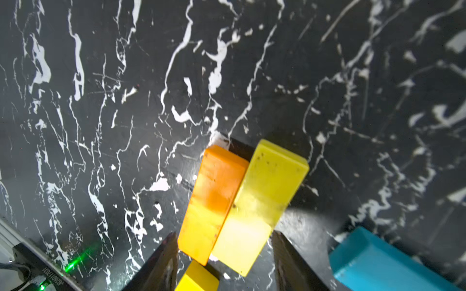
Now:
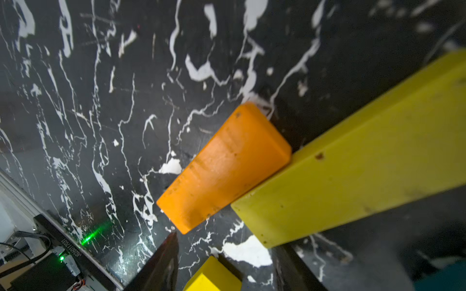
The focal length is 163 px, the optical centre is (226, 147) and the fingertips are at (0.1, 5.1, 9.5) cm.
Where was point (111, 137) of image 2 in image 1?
[109, 163]
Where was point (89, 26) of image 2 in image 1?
[99, 81]
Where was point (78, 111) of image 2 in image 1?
[80, 142]
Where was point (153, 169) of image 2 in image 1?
[144, 188]
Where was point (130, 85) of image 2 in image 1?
[129, 123]
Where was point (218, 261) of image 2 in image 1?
[199, 264]
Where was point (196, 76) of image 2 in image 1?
[179, 119]
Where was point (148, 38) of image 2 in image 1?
[145, 93]
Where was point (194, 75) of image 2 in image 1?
[177, 118]
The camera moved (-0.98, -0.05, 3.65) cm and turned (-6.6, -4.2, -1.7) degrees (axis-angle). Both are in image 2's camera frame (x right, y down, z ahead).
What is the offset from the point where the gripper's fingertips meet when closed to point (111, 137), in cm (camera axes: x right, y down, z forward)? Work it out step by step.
Same point in image 1: (109, 163)
Lens distortion: small
With the camera's turn undone = (109, 163) rotated by (6.6, 4.2, 1.7) degrees = (126, 141)
Shift in x = 126 - 111 = 15 px
Pixels from centre = 126 - 226 = -100 px
Depth = (focal length × move right - pixels from centre × move ahead) / shift = (163 × (-0.98) - (-100) × 3.65) / 15 = (-159.74 - (-365)) / 15 = 205.26 / 15 = 13.7 cm
Right of the camera = (x - centre x) × depth / focal length = (111 - 226) × 13.7 / 163 = -9.7 cm
Down from the camera = (y - centre y) × depth / focal length = (137 - 147) × 13.7 / 163 = -0.8 cm
Offset = (right, down, depth) - fingertips = (-9.7, -0.8, 13.7) - (0.1, 5.1, 9.5) = (-9.8, -5.9, 4.2) cm
Is that point where the fingertips would close? no
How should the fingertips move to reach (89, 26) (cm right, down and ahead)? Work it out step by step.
Same point in image 1: (99, 81)
Lens distortion: small
With the camera's turn undone = (99, 81) rotated by (6.6, 4.2, 1.7) degrees = (113, 59)
Shift in y = 59 - 26 = 33 px
Pixels from centre = 59 - 147 = -88 px
Depth = (focal length × move down - pixels from centre × move ahead) / shift = (163 × (-0.05) - (-88) × 3.65) / 33 = (-8.15 - (-321.2)) / 33 = 313.05 / 33 = 9.5 cm
Right of the camera ≈ -7.9 cm
Down from the camera ≈ -6.6 cm
Offset = (right, down, depth) - fingertips = (-7.9, -6.6, 9.5) - (0.1, 5.1, 9.5) = (-8.0, -11.7, 0.0) cm
Is that point where the fingertips would close? no
